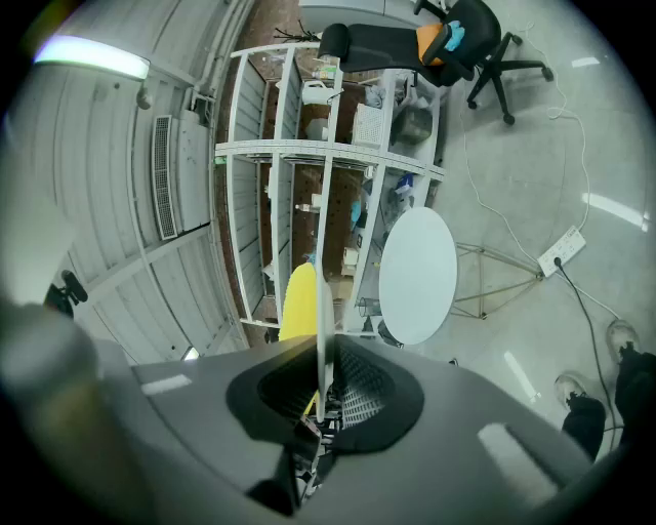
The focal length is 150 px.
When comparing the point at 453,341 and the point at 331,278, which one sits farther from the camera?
the point at 331,278

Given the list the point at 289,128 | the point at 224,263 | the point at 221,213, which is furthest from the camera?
the point at 224,263

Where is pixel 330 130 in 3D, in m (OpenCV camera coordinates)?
(0.002, -0.949, 0.935)

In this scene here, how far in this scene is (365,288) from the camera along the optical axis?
7.312 ft

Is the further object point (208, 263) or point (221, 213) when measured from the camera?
point (208, 263)

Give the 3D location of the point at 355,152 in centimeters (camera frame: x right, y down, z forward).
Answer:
(18.5, -80.4, 100.4)

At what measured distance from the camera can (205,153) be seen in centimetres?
129.5

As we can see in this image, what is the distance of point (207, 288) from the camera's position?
2.182m

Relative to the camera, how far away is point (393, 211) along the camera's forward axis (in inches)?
57.30

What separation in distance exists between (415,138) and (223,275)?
9.646 feet

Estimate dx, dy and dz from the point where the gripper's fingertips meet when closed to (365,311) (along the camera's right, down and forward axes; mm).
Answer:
(391, 503, 1516)

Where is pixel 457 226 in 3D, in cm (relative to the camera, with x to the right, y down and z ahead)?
(90.6, -24.5, 90.4)

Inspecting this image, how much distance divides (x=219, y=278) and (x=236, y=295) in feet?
1.504

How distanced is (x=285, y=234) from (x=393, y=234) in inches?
52.51

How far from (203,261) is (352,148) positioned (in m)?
2.556

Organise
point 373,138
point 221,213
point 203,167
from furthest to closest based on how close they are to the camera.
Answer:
point 221,213 > point 203,167 > point 373,138

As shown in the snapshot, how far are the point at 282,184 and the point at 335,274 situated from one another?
41.25 inches

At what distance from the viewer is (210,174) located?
144.5cm

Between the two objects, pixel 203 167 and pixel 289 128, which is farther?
pixel 203 167

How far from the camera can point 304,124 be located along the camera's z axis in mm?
1354

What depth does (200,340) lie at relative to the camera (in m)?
1.950

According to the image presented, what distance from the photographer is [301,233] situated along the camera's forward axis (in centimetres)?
192.6

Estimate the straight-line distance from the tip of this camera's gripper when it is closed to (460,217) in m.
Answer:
1.249

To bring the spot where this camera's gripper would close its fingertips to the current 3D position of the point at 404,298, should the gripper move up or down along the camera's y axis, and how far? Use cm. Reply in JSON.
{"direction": "down", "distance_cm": 8.9}

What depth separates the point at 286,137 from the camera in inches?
45.98

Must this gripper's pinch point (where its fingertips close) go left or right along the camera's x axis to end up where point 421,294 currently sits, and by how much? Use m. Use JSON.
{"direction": "right", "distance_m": 0.288}

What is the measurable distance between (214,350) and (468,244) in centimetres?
368.3
